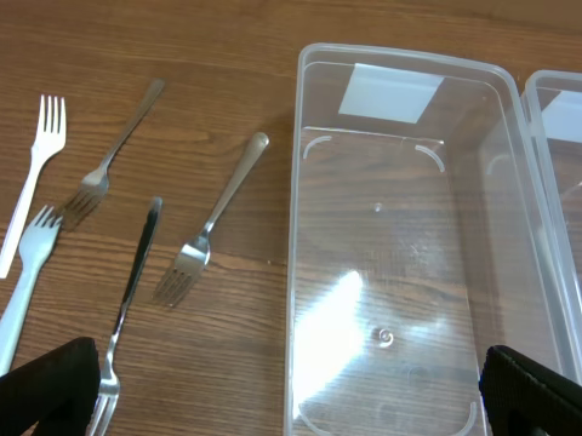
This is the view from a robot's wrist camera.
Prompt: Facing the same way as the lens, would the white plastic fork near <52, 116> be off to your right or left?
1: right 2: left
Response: 2

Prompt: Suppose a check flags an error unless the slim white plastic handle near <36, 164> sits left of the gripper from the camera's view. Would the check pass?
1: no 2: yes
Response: 2

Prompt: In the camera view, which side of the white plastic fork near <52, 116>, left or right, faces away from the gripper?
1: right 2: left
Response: 2

